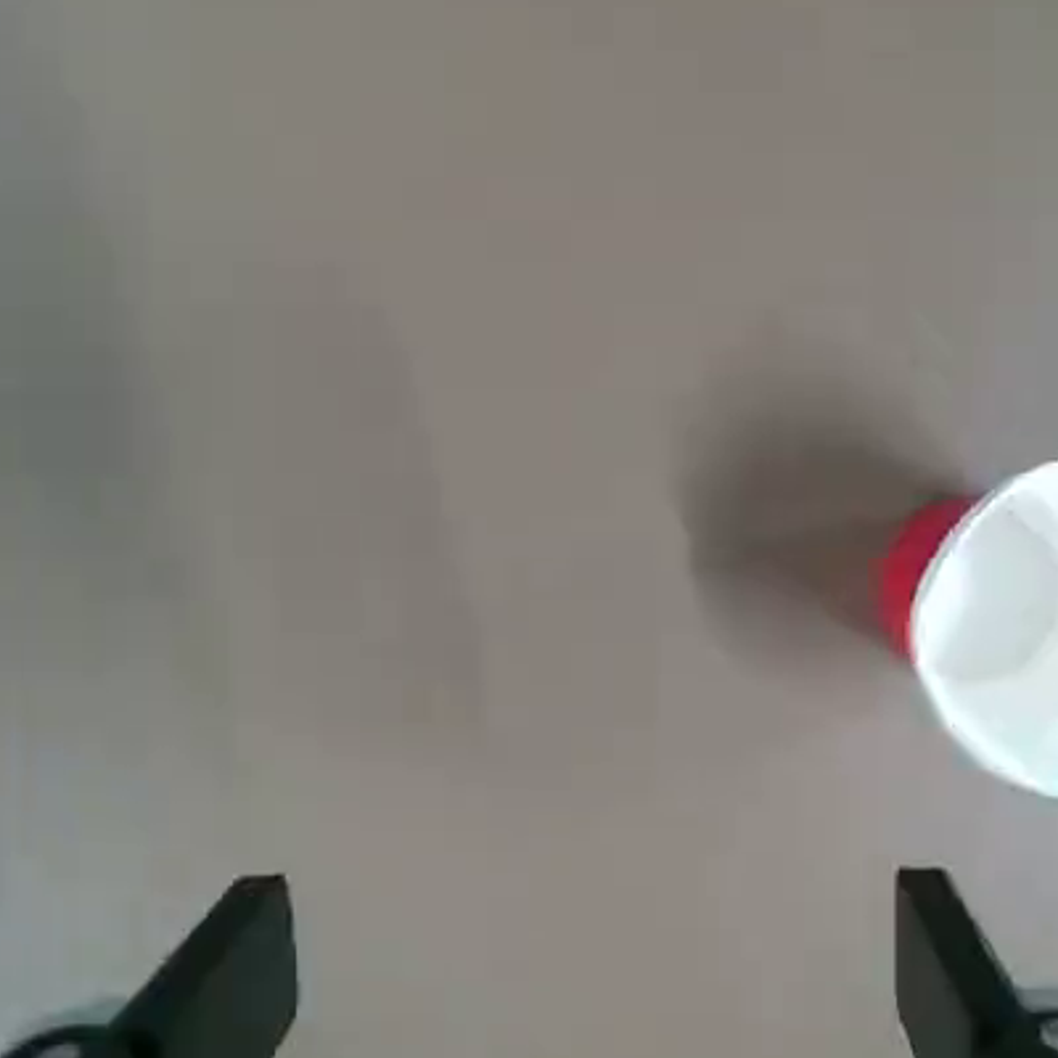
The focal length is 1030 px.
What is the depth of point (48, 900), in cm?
29.1
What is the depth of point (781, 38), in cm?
29.4
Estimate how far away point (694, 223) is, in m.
0.29
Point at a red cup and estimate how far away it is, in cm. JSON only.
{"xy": [895, 593], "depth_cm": 27.9}
